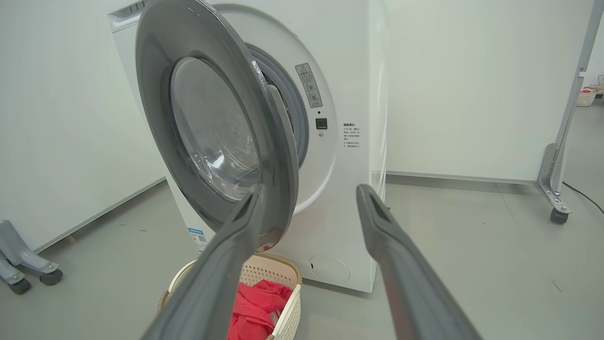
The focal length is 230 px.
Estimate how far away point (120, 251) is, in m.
0.945
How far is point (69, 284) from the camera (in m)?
0.806
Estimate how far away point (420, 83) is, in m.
0.925
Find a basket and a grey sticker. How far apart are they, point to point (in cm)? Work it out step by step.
Basket: pixel (263, 267), depth ≈ 62.6 cm
Grey sticker: pixel (303, 69), depth ≈ 41.8 cm
Gap in the image plane ≈ 45.8 cm
Depth gap = 62.6 − 41.8 = 20.8 cm
Total distance = √(gap in the image plane² + depth gap²) = √(45.8² + 20.8²) = 50.3 cm
